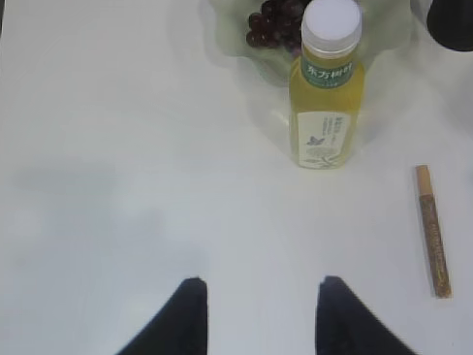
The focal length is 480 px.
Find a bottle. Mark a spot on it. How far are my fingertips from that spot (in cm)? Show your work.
Where the fingertips would meet: at (261, 310), depth ≈ 12.0 cm
Bottle: at (326, 84), depth ≈ 36.2 cm
Forward = object depth - fingertip depth = 36.2 - 12.0 = 24.2 cm
Right of the fingertips ≈ 5.4 cm
Down from the fingertips ≈ -10.7 cm
Total distance = √(forward² + right² + down²) = √(24.2² + 5.4² + (-10.7)²) = 27.0 cm
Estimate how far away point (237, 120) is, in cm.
52.6
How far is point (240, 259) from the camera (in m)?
0.47
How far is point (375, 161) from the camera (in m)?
0.49
